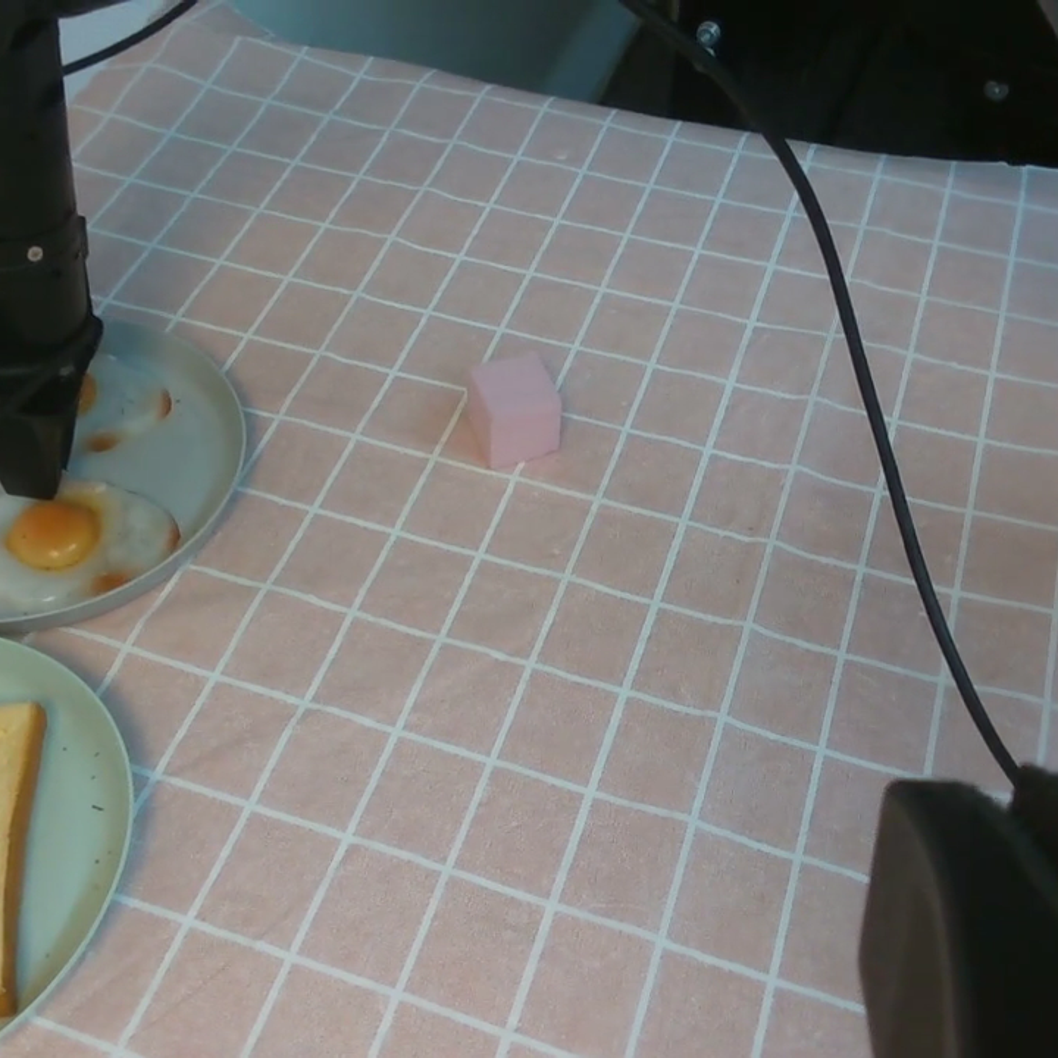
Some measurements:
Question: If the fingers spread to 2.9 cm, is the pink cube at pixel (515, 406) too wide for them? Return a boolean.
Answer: True

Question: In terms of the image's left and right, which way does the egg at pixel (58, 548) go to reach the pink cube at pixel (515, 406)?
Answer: Right

